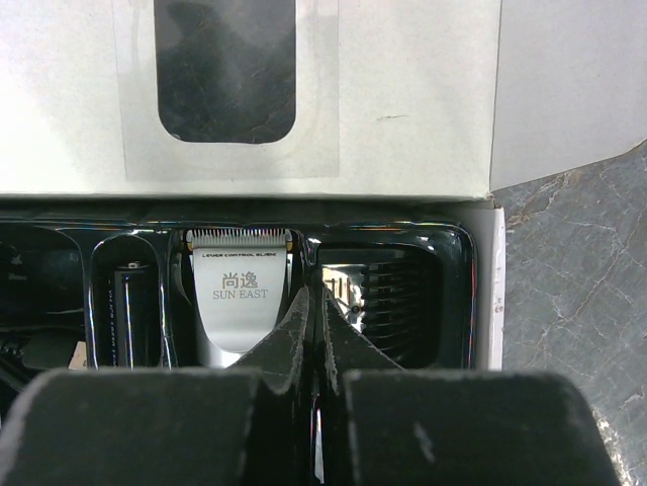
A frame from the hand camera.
What is the depth value of point <399, 28>?
Answer:
Point <399, 28> sits about 5.2 in away.
Okay, how far behind point <239, 221> does point <577, 173> sit?
Answer:
by 2.4 in
Is point <448, 346> more in the foreground than point <271, 33>? (Y/N)
Answer:
N
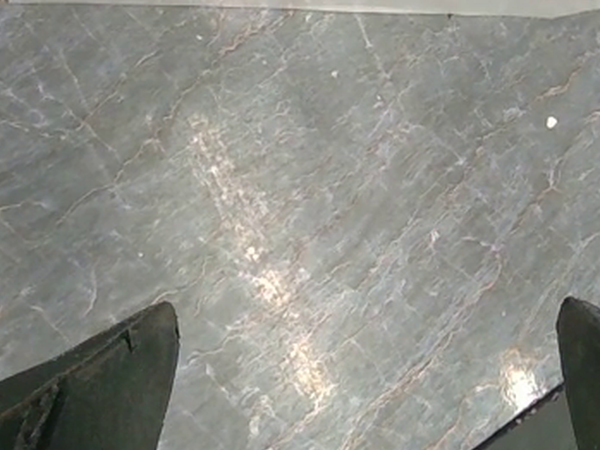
What is the depth value of point <334, 186>?
Answer:
Point <334, 186> sits about 12.4 in away.
Okay, how far behind point <587, 351> does point <217, 227> sit?
Answer:
by 6.8 in
Is point <303, 59> more in the foreground than point <549, 421>? (Y/N)
Answer:
Y
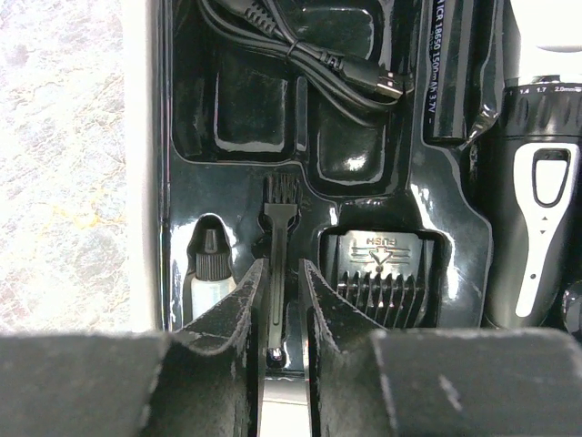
What is the depth value of point <356, 234>?
Answer:
Point <356, 234> sits about 6.1 in away.
Okay, how far behind point <448, 364> does point <426, 304> sit?
Answer:
by 4.8 in
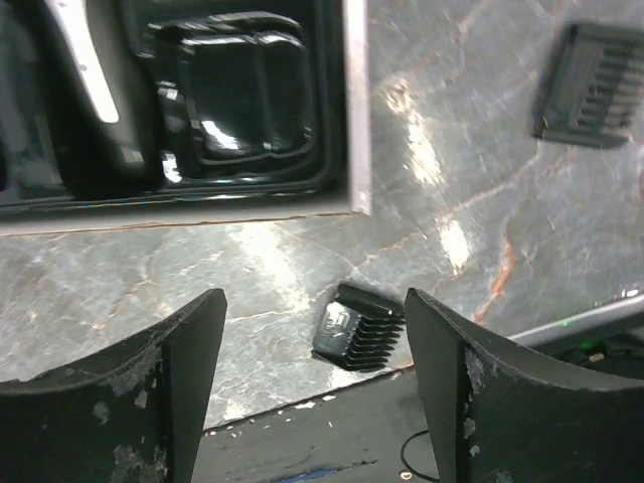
What is the depth value of point <314, 431>?
Answer:
Point <314, 431> sits about 10.5 in away.
Okay, how far behind point <560, 77> does point <468, 305> sit?
Answer:
by 2.1 in
